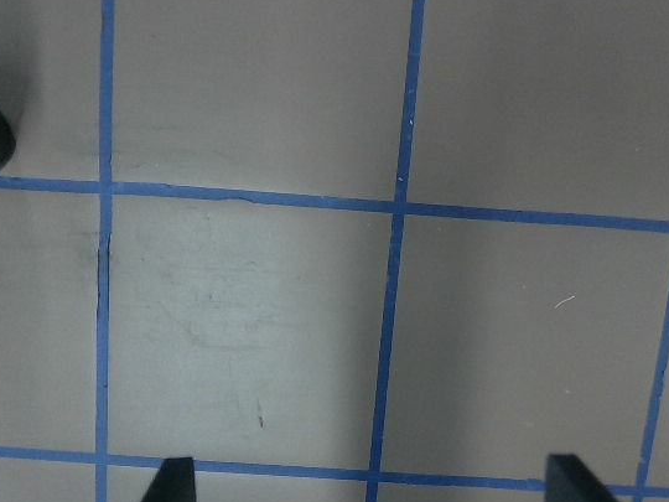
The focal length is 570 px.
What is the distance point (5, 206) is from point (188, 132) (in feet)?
0.54

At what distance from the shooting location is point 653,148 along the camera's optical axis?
47.3 centimetres

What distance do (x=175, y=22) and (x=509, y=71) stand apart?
0.876 ft

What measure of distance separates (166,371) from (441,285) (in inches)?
9.67

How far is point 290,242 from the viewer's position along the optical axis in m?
0.48

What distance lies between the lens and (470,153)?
47.0cm

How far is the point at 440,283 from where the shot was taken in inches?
19.05

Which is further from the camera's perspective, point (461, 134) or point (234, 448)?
point (234, 448)

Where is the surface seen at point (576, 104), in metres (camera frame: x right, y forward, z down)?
(0.195, 0.467, -0.118)

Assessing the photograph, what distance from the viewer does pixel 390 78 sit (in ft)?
1.51

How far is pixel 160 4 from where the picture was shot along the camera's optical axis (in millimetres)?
447

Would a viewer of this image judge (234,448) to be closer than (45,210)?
No

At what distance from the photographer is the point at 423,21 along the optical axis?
454mm

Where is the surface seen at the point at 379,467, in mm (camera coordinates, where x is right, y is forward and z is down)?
(40, 505, 192)

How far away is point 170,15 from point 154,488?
409 mm

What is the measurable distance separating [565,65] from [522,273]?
6.71 inches

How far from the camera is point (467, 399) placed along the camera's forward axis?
1.636 ft

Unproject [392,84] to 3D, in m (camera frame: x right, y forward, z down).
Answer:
(0.046, 0.460, -0.132)

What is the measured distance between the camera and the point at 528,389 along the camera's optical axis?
1.637 feet

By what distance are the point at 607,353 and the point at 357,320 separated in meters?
0.22
